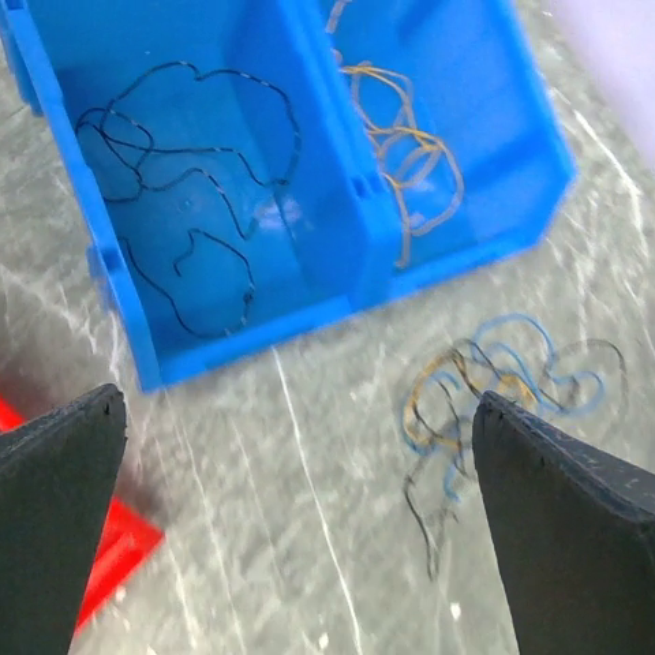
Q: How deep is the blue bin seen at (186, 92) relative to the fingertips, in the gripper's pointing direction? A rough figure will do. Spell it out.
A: twelve inches
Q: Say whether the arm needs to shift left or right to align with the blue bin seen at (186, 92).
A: left
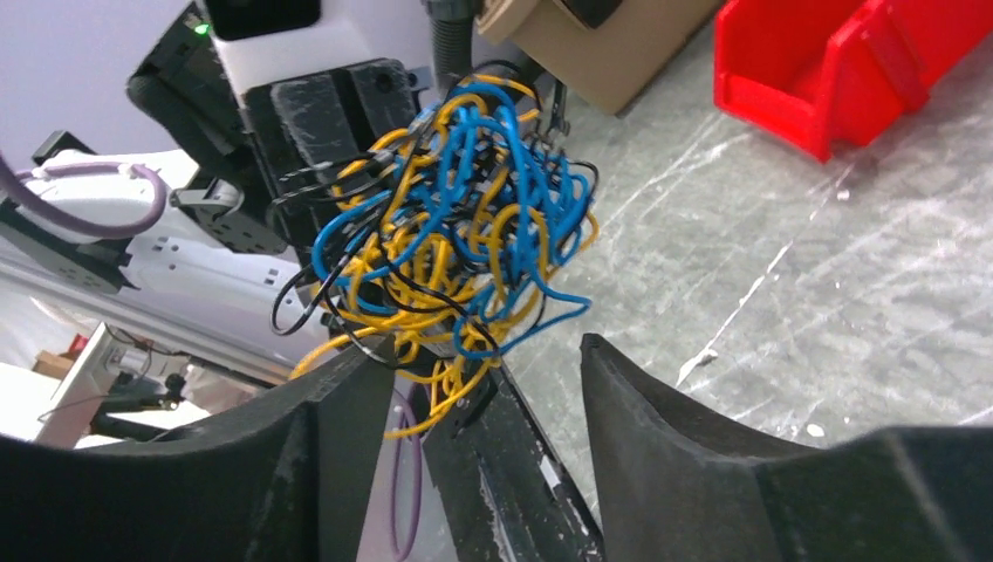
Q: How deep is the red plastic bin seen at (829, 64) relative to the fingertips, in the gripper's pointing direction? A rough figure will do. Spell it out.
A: seven inches
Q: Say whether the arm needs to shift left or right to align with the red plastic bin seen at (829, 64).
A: right
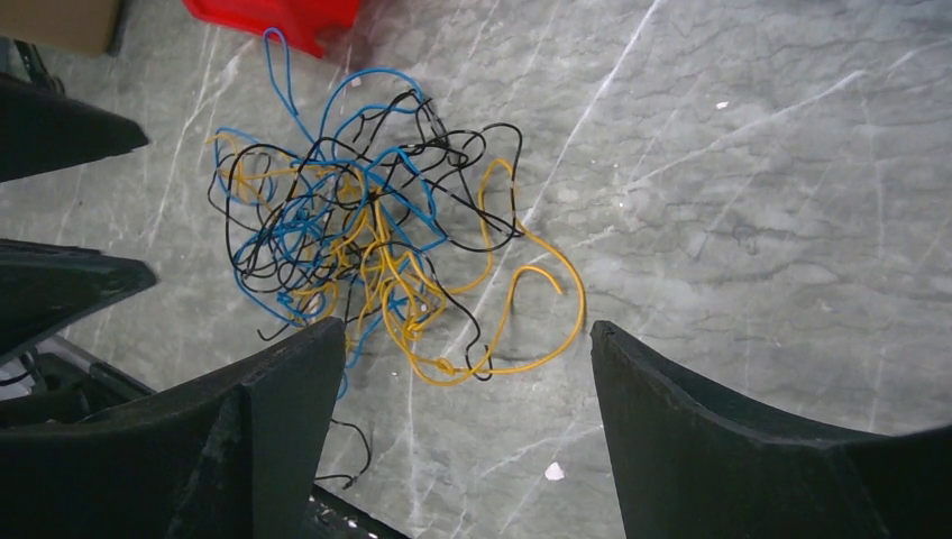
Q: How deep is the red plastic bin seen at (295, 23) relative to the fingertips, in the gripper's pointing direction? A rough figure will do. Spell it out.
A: seven inches
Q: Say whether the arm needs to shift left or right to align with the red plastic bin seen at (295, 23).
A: left
